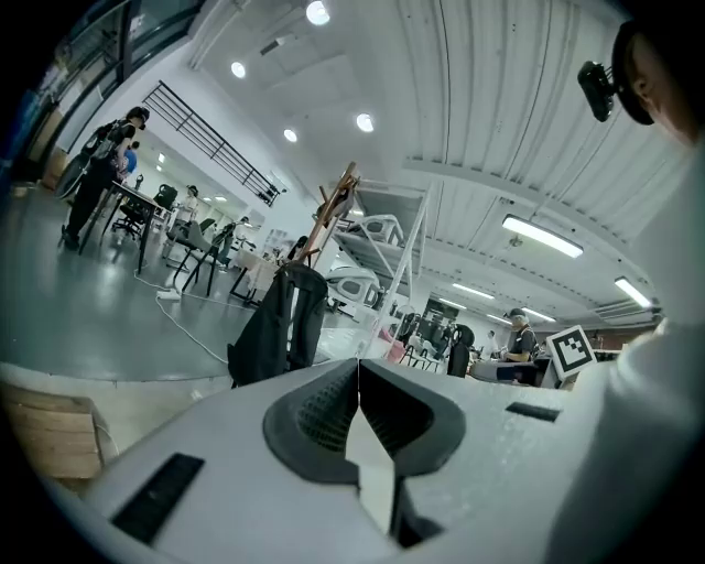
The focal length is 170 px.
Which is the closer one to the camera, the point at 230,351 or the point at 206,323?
the point at 230,351

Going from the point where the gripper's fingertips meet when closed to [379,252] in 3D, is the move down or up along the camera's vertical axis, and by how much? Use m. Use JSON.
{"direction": "up", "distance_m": 0.201}

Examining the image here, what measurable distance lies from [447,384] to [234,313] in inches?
91.99

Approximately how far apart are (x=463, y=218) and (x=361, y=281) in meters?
2.395

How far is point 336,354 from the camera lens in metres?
1.004

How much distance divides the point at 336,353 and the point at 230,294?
2252mm

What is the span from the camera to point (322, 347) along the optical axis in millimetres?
1023

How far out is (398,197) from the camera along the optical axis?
1146 mm

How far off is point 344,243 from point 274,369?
42.95 inches

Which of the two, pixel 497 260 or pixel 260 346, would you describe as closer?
pixel 260 346

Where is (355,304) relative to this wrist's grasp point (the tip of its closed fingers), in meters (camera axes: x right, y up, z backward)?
(-0.008, -0.114, -0.894)

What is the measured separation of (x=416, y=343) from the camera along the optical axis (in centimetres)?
325.6

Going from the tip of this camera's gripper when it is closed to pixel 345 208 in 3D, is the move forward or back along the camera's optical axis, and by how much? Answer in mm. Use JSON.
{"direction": "forward", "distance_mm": 703}

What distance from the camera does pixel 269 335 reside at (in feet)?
1.686

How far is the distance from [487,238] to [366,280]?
2793 mm

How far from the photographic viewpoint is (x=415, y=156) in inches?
68.87

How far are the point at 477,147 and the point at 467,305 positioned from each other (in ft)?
14.548

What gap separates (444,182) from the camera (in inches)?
74.91

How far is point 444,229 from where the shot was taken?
9.529ft

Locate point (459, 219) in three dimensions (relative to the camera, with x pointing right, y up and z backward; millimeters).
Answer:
(1757, 966, -2447)

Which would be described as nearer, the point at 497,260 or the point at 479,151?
the point at 479,151

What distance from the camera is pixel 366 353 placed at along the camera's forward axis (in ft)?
2.804

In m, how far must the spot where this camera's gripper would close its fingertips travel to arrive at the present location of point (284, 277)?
0.533

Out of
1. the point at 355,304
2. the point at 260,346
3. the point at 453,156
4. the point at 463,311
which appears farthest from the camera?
the point at 463,311

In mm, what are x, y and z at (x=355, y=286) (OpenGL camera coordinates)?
(0, -63, -1053)

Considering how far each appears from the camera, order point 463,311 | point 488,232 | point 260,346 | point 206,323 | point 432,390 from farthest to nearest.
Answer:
point 463,311 > point 488,232 > point 206,323 > point 260,346 > point 432,390

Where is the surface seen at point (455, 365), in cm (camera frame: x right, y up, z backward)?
(75.7, -66.7, -106.0)
